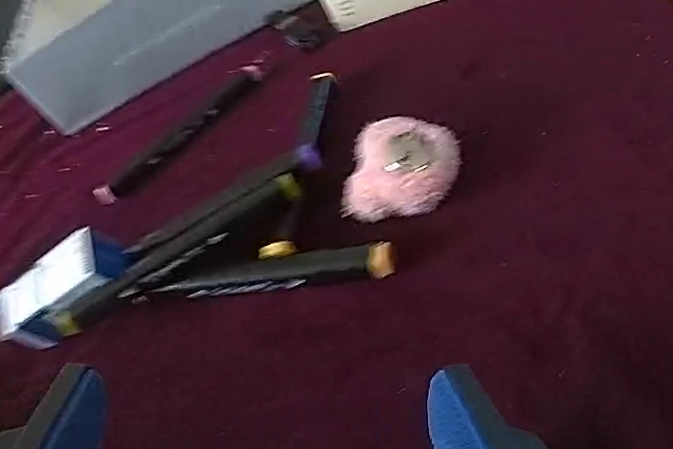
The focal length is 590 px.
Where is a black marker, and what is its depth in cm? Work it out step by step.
Location: (248, 76)
Edges: (99, 202), (260, 69)
Span in pixels = sqrt((260 - 99)^2 + (202 - 69)^2) = 209 px
Physical span: about 15.4 cm
Distance from the camera = focal length * physical span / span in pixels = 590 * 15.4 / 209 = 43.5 cm
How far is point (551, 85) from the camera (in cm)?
28.2
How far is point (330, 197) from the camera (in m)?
0.31
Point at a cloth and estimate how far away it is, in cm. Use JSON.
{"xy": [660, 269], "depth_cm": 18.9}
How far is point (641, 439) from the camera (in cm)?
15.5
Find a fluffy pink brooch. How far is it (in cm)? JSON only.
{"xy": [406, 162], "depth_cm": 26.4}
